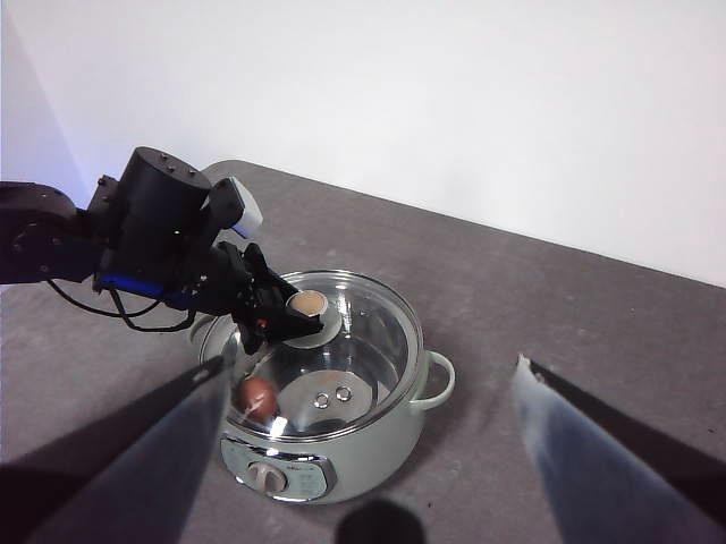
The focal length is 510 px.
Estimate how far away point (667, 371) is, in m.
0.676
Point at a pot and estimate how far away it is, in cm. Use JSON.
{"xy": [363, 459], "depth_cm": 49.6}
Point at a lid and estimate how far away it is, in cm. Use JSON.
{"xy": [369, 329], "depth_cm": 62.3}
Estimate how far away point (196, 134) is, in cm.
119.7
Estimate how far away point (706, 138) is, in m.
0.693
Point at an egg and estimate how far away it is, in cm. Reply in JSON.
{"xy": [259, 394], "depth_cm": 58.6}
